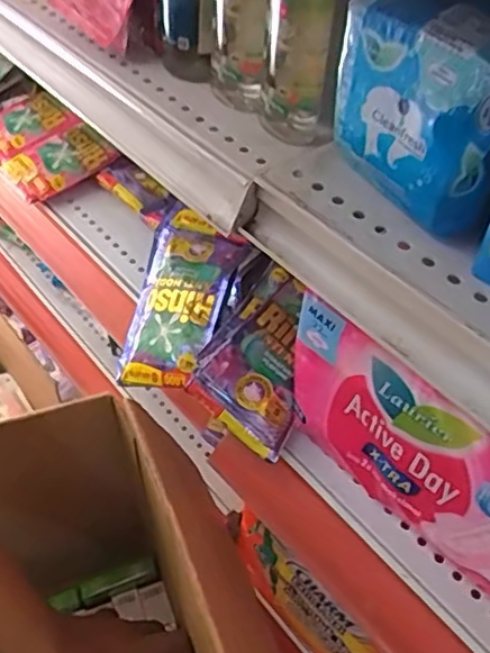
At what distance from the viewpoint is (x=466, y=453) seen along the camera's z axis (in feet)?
1.025

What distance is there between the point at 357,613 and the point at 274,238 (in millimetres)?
233

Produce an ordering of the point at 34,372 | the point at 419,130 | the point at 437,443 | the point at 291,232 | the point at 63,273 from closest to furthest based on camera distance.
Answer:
the point at 419,130, the point at 291,232, the point at 437,443, the point at 63,273, the point at 34,372

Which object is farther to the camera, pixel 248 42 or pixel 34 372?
pixel 34 372

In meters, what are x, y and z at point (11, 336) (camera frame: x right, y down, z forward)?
(-0.287, 0.012, 0.764)

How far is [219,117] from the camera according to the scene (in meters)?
0.345

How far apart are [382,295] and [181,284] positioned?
21.3cm

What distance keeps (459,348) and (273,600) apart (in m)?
0.418

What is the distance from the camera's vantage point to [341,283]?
28.0 cm

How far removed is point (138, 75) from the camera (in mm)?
373

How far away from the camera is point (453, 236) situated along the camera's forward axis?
0.887ft

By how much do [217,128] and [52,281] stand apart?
47.4 centimetres

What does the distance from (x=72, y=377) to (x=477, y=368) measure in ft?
1.794

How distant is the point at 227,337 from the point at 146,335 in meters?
0.066

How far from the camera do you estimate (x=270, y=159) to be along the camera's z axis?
32.1cm

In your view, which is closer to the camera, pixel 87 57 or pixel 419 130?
pixel 419 130

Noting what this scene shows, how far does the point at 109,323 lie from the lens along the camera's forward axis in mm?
508

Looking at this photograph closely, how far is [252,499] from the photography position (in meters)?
0.425

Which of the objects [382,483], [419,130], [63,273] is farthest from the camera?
[63,273]

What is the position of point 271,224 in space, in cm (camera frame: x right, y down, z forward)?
(1.2, -4.8, 30.4)

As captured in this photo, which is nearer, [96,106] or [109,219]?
[96,106]

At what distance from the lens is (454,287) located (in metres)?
0.259

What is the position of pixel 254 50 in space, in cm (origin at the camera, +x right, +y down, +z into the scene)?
(0.4, -14.4, 33.7)
